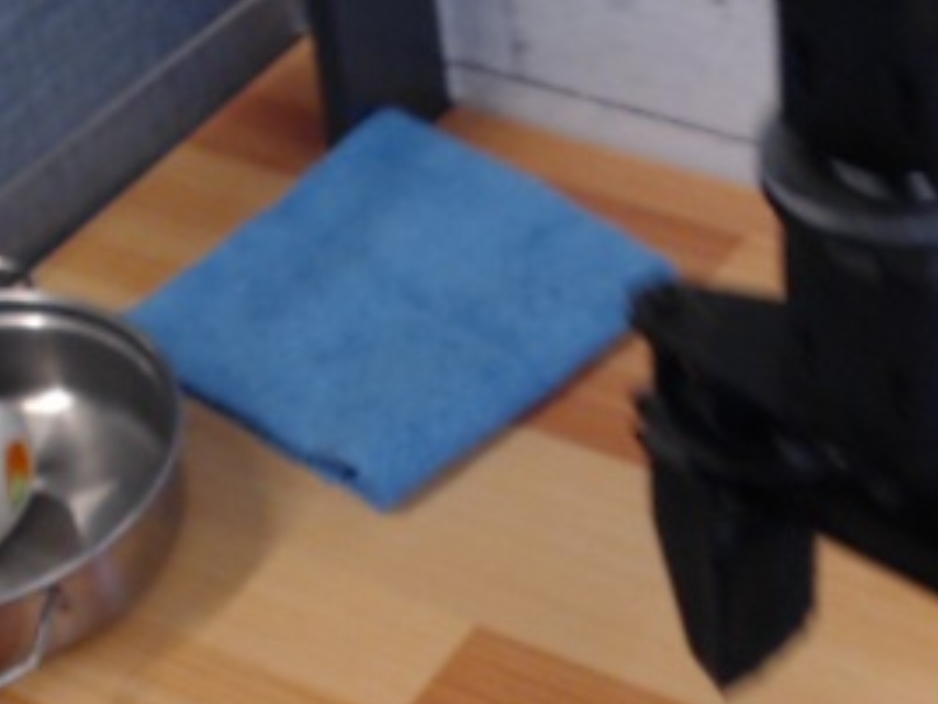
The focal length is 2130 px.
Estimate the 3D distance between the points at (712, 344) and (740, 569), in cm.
4.3
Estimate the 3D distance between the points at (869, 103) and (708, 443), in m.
0.080
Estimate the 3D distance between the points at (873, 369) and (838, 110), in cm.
3.9
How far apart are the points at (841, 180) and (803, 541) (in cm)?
9.9
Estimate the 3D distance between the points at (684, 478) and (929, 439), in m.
0.052
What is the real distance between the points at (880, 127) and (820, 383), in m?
0.047
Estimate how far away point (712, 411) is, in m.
0.340
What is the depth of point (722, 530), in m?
0.346
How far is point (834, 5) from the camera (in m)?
0.268
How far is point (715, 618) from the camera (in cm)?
35.7
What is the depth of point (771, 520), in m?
0.359
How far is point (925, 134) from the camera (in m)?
0.270
